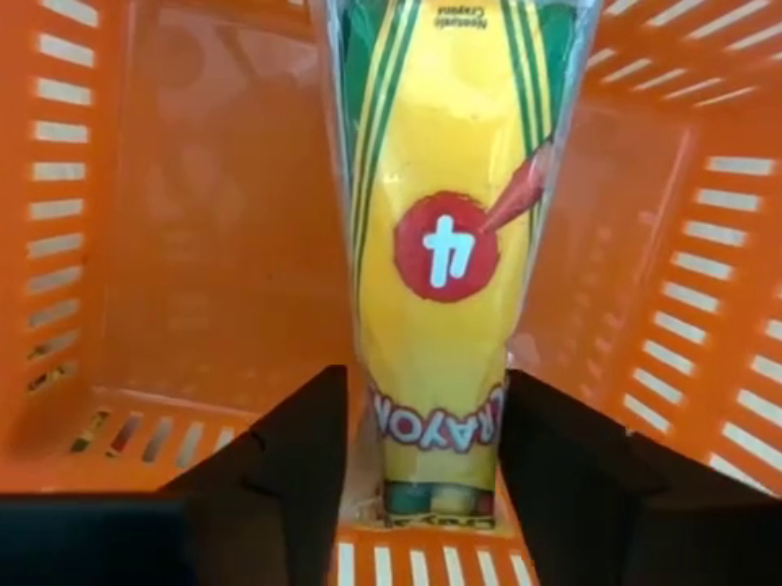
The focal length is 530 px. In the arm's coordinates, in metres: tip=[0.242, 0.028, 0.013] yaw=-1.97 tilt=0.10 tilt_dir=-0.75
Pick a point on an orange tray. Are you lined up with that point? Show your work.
Orange tray: at (25, 244)
Going straight down, the gripper lands at: (418, 385)
Offset right in the image ~ -0.108 m
Offset up in the image ~ 0.021 m
Image right, in the arm's axes = (cos(yaw), sin(yaw)) = (cos(-1.97), sin(-1.97)) = (-0.389, -0.921)
Image up, in the arm's axes = (-sin(yaw), cos(yaw)) = (0.921, -0.389)
Move = offset right * image right + offset up * image up = -0.108 * (-0.389, -0.921) + 0.021 * (0.921, -0.389) = (0.061, 0.091) m
Goal = tip + move = (0.242, 0.028) + (0.061, 0.091) = (0.303, 0.119) m
Distance to move = sqrt(0.061**2 + 0.091**2) = 0.110 m
Lined up (within 0.02 m)? 0.110 >= 0.02, so no
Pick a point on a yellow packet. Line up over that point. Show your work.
Yellow packet: at (450, 244)
Going straight down, the gripper lands at: (418, 385)
Offset right in the image ~ 0.000 m
Offset up in the image ~ 0.035 m
Image right, in the arm's axes = (cos(yaw), sin(yaw)) = (cos(-1.97), sin(-1.97)) = (-0.389, -0.921)
Image up, in the arm's axes = (-sin(yaw), cos(yaw)) = (0.921, -0.389)
Move = offset right * image right + offset up * image up = 0.000 * (-0.389, -0.921) + 0.035 * (0.921, -0.389) = (0.032, -0.014) m
Goal = tip + move = (0.242, 0.028) + (0.032, -0.014) = (0.274, 0.014) m
Distance to move = sqrt(0.032**2 + (-0.014)**2) = 0.035 m
Lined up to begin with (within 0.02 m)? 0.035 >= 0.02, so no
